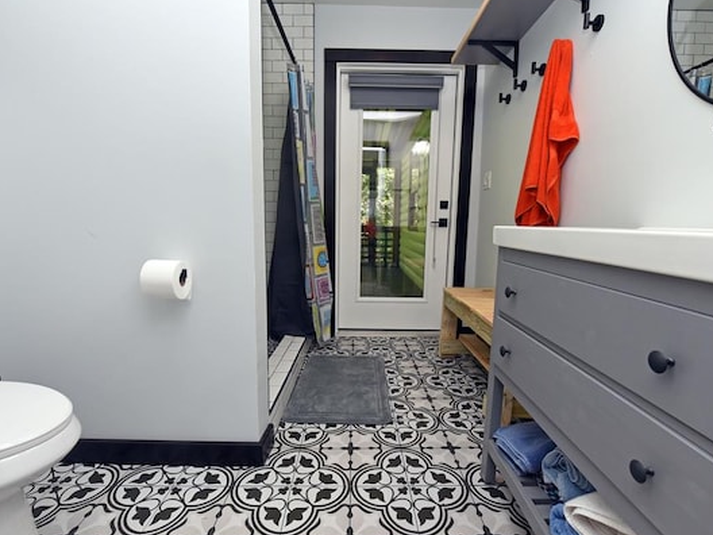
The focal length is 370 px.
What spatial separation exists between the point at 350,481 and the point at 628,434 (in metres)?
0.89

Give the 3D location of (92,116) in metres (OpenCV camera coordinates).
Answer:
(-0.79, -0.45, 1.14)

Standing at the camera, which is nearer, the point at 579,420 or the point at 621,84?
the point at 579,420

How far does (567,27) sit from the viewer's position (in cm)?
153

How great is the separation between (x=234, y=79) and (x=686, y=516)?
1359 mm

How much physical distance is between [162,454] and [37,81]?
1.24 m

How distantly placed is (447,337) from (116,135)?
1.92m

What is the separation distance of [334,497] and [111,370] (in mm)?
843

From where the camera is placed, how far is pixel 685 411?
19.3 inches

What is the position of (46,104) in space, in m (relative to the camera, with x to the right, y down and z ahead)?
(-0.93, -0.49, 1.14)

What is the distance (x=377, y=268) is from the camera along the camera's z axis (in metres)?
2.80

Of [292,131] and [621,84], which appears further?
[292,131]

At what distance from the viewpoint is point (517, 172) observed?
199 cm

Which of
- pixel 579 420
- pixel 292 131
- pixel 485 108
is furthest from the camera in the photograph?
pixel 485 108

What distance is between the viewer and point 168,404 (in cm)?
126

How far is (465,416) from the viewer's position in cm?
162

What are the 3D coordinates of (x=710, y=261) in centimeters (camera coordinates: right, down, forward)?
(44, -1, 45)

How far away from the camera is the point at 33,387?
971 millimetres

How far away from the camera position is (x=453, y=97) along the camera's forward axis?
8.46ft

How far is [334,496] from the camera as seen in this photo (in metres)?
1.15

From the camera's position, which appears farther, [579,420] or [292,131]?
[292,131]

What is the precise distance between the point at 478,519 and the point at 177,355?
106cm

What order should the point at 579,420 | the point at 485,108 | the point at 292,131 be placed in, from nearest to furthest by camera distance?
the point at 579,420, the point at 292,131, the point at 485,108
